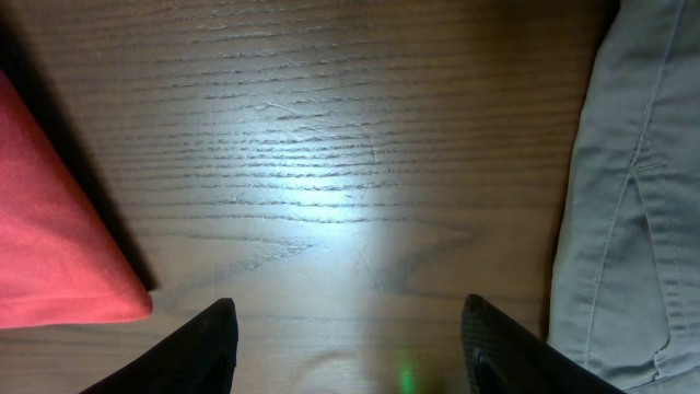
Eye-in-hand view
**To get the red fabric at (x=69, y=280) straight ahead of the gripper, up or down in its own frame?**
down

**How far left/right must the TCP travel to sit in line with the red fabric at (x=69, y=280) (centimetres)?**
left by 14.0 cm

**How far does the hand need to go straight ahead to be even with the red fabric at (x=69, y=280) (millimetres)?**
70 mm

